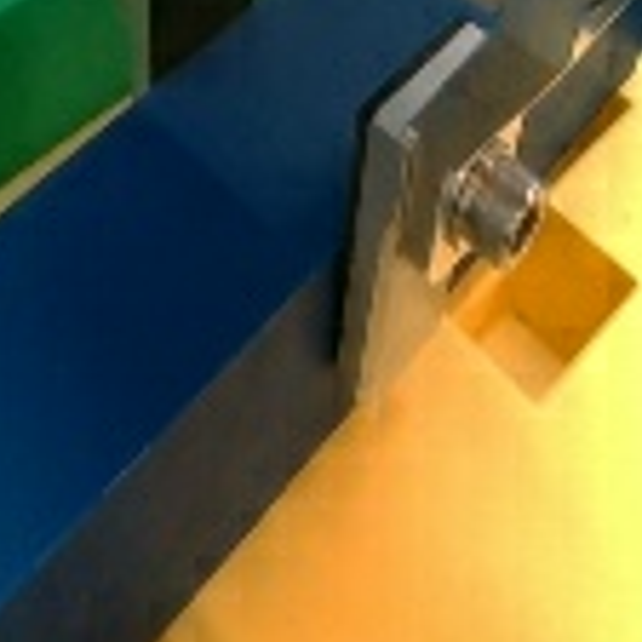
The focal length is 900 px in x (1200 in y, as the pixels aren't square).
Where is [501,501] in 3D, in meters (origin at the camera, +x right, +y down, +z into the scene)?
(0.029, 0.023, 0.151)

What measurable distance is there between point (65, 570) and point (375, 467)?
0.216 ft

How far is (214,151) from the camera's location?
0.129 metres

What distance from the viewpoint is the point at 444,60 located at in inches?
4.39

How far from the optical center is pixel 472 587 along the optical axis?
142 mm

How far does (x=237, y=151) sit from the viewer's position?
0.426 ft

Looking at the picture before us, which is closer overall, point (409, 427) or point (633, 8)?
point (409, 427)

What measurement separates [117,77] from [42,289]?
0.084 m

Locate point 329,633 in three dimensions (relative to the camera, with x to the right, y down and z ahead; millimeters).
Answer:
(1, 36, 136)

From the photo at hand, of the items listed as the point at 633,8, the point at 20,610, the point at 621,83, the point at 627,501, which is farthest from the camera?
the point at 621,83

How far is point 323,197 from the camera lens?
5.02 inches

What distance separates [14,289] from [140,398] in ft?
0.069

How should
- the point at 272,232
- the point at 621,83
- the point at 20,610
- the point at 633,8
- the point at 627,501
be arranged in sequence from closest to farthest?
1. the point at 20,610
2. the point at 272,232
3. the point at 627,501
4. the point at 633,8
5. the point at 621,83

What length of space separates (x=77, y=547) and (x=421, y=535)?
0.065 metres

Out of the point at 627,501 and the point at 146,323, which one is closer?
the point at 146,323

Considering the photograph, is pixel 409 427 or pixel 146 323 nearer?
pixel 146 323

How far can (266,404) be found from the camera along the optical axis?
0.124 metres

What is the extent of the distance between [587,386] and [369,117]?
7.5 centimetres

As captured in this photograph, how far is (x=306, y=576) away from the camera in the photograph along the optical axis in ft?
0.462

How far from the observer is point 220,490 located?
0.124 metres

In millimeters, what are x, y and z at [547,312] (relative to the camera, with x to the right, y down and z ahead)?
(48, -1, 198)

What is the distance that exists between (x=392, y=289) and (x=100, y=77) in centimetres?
9.2

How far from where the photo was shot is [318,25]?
0.147 metres
